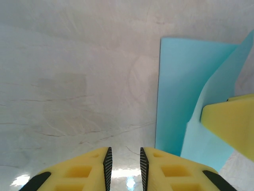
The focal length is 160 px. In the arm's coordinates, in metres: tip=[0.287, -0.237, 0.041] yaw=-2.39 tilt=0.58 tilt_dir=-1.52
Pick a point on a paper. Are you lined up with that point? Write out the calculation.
Paper: at (174, 91)
Going straight down, the gripper lands at: (112, 142)
Gap right in the picture: about 0.055 m
Gap up in the picture: about 0.037 m
Picture right, in the arm's axes = (cos(yaw), sin(yaw)) = (cos(-2.39), sin(-2.39)) = (-0.731, -0.683)
Picture up, in the arm's axes = (-sin(yaw), cos(yaw)) = (0.683, -0.731)
Move = gap right * picture right + gap up * picture up = 0.055 * (-0.731, -0.683) + 0.037 * (0.683, -0.731) = (-0.015, -0.065) m
Goal = tip + move = (0.287, -0.237) + (-0.015, -0.065) = (0.272, -0.302) m
Length of the move = sqrt((-0.015)^2 + (-0.065)^2) = 0.067 m
Lined up (within 0.02 m)? 0.067 >= 0.02, so no
